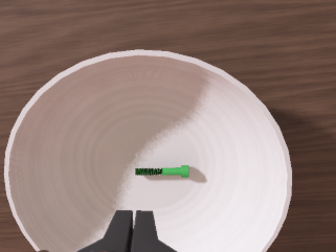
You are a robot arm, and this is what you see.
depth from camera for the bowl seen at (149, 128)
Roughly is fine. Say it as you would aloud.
Two hundred forty-three millimetres.
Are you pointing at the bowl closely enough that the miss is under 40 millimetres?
Yes.
